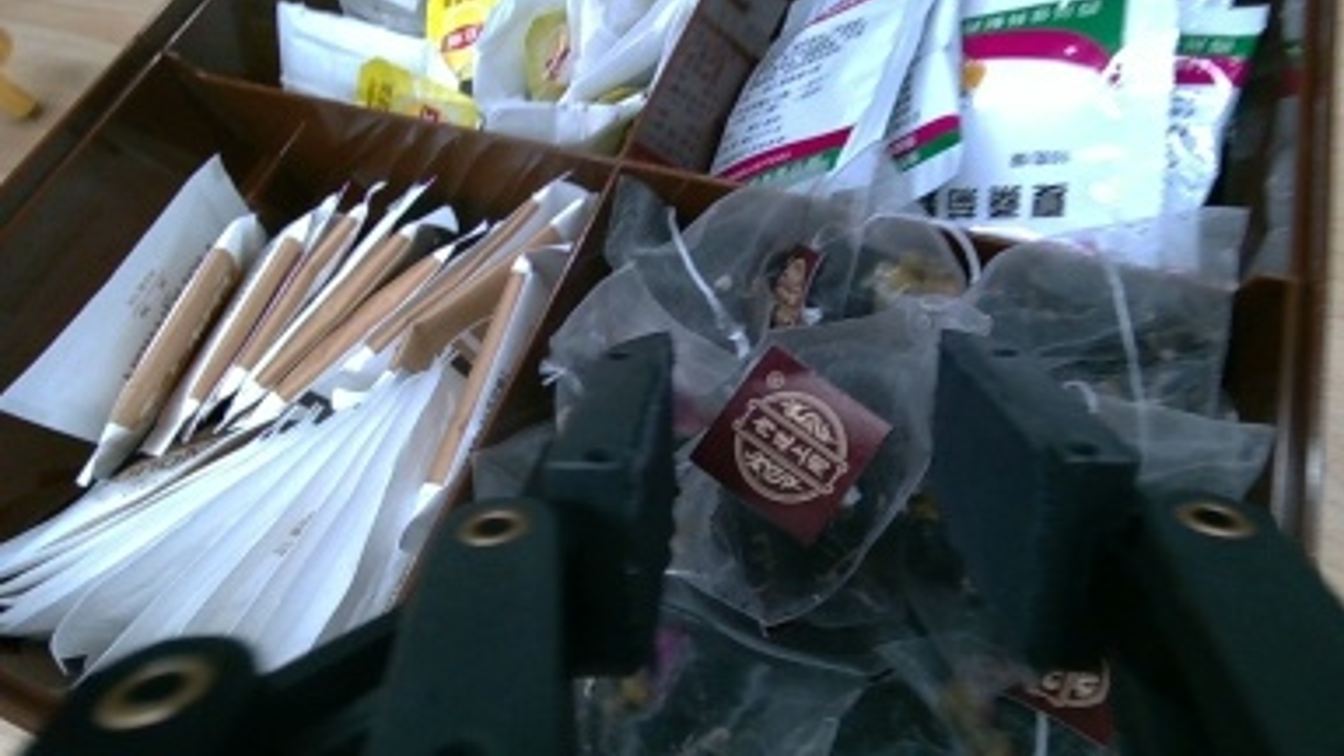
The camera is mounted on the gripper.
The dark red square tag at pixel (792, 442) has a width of 2 cm.
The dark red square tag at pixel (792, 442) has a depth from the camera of 10 cm.
